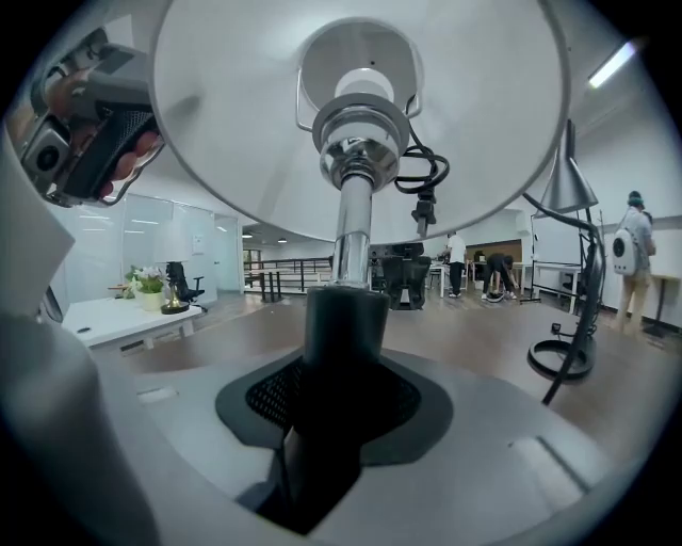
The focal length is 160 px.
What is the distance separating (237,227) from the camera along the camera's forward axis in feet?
13.708

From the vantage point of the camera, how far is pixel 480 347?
252mm

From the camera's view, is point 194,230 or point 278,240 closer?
point 194,230

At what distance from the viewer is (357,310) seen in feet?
0.213

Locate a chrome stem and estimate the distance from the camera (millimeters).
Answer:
(352, 229), 79 millimeters

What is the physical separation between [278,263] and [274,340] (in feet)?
14.135

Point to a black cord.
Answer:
(444, 173)

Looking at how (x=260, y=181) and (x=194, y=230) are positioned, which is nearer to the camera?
(x=260, y=181)

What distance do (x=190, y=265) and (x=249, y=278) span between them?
170.2 cm

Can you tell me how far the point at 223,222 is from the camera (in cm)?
386.2

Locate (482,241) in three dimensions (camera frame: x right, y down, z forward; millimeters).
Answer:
(4376, -853, 3969)

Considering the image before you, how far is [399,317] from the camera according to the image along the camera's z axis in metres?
0.495

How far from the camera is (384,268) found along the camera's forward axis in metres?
1.716

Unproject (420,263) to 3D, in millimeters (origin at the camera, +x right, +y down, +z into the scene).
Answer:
(810, -54, 1517)

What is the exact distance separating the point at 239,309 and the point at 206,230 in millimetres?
2370

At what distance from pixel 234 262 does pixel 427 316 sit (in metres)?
4.995

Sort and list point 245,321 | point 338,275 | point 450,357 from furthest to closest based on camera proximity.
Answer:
point 245,321
point 450,357
point 338,275

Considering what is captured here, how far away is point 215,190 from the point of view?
0.110 metres

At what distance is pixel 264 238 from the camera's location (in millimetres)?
4621
